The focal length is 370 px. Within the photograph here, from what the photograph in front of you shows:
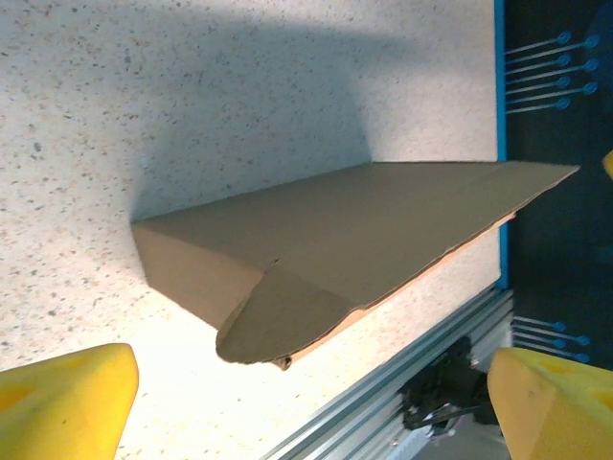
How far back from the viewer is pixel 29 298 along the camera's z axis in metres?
0.229

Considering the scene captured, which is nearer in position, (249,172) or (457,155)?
(249,172)

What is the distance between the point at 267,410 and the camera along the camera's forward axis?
14.32 inches

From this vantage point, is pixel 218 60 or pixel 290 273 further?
pixel 218 60

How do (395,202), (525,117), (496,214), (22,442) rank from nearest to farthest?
(22,442), (496,214), (395,202), (525,117)

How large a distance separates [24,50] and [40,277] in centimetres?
13.8

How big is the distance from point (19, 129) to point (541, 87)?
2.607 ft

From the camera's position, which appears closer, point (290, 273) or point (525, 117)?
point (290, 273)

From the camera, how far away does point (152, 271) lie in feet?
0.854

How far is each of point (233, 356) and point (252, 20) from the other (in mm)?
300

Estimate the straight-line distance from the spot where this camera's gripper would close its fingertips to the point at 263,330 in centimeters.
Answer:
4.2

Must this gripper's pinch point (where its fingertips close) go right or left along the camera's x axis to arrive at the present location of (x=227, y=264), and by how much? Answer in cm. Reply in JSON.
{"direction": "left", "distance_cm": 3.8}

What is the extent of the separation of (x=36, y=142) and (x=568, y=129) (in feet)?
2.590

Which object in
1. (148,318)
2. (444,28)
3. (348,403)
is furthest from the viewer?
(444,28)

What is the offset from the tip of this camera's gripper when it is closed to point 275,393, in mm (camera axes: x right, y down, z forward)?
(-32, 129, 276)

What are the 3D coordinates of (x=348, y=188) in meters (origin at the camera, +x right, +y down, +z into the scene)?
(0.033, -0.033, 0.299)

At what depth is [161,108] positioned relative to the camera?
277mm

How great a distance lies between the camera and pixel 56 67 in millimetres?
232

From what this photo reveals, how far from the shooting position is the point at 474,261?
2.165ft

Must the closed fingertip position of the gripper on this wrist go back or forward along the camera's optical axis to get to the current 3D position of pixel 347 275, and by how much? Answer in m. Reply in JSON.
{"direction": "forward", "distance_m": 0.049}

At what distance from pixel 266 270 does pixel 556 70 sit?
2.487 ft

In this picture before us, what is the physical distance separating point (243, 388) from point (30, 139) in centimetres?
25.9

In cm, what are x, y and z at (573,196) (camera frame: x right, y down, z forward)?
(49.3, -6.0, 68.2)

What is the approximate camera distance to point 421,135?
1.700 feet

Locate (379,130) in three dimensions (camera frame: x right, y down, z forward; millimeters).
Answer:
(89, -120, 454)

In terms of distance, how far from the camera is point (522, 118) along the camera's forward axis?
2.362 feet

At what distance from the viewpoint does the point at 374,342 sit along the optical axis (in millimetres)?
478
